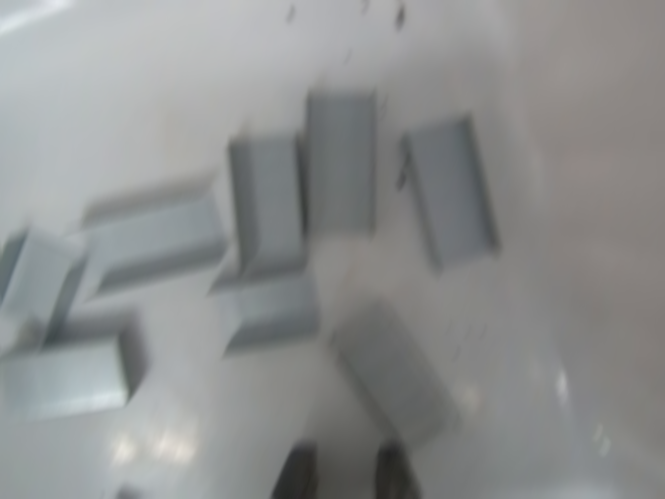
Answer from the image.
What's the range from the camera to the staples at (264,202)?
Around 0.087m.

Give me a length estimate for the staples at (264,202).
Around 0.024m.

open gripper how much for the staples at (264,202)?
Around 0.013m.

